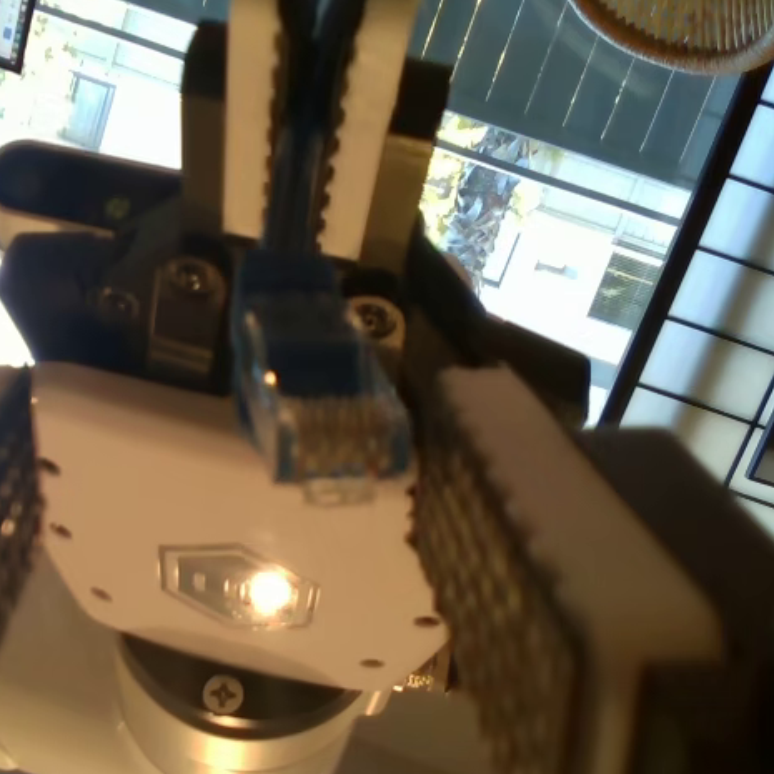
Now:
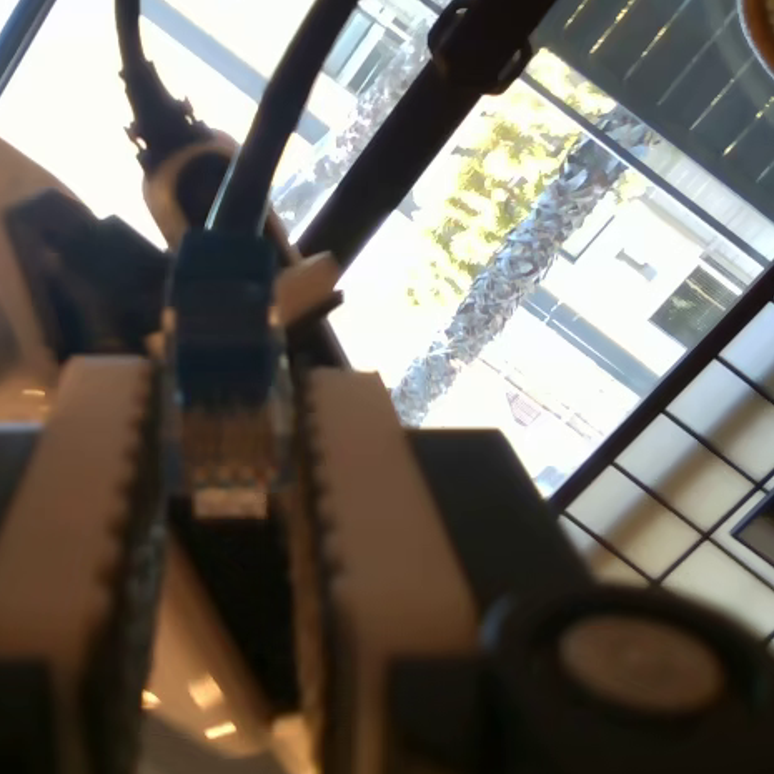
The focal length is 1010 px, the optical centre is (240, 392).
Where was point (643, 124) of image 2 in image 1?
[518, 136]
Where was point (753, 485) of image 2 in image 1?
[748, 425]
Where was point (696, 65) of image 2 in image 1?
[547, 67]
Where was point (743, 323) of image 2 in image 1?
[679, 279]
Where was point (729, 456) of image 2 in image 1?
[716, 406]
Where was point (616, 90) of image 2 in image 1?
[483, 113]
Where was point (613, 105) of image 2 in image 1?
[484, 131]
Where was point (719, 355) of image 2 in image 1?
[669, 314]
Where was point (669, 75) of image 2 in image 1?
[526, 84]
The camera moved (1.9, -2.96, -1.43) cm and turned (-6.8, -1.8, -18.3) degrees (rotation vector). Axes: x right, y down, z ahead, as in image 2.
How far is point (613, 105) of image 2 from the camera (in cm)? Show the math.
Match in image 1: (484, 131)
Lens distortion: small
Corrected for the turn = (484, 131) rotated by (6.8, 1.8, 18.3) degrees = (619, 98)
Shift in y = 98 - 105 = -7 px, too small to triangulate
Estimated depth: about 245.5 cm
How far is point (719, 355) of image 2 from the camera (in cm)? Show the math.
Match in image 1: (669, 314)
Lens distortion: small
Corrected for the turn = (669, 314) rotated by (6.8, 1.8, 18.3) degrees = (732, 340)
Shift in y = 340 - 355 = -15 px
Pixels from centre = 340 - 392 = -52 px
Depth = (focal length * move down - pixels from centre * move ahead) / shift = (1010 * (-2.96) - (-52) * (-1.43)) / (-15) = (-2989.6 - 74.36) / (-15) = -3063.96 / (-15) = 204.3 cm
